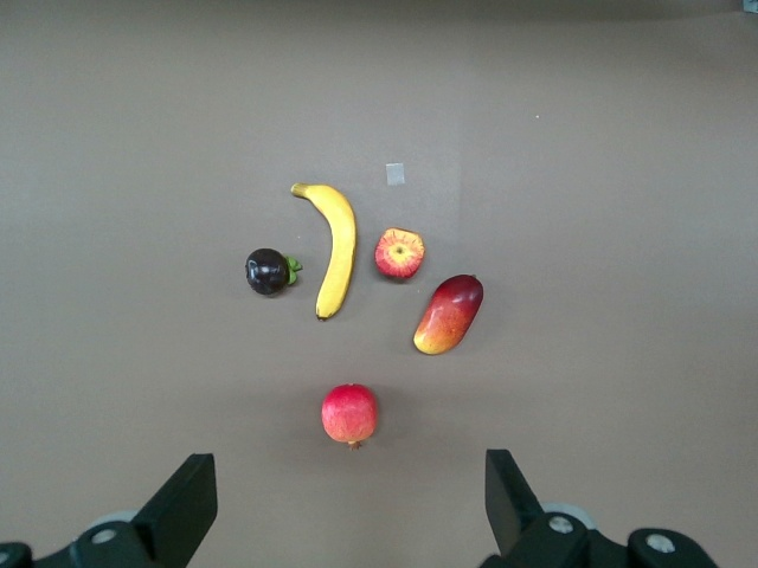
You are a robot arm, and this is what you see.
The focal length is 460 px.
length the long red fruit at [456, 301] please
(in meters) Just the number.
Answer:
0.117
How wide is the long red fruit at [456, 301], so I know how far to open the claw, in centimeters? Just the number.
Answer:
5.9
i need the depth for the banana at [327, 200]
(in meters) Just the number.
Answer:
0.621
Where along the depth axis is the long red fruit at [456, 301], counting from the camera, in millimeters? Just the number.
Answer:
598
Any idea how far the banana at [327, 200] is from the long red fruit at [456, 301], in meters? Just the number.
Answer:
0.219
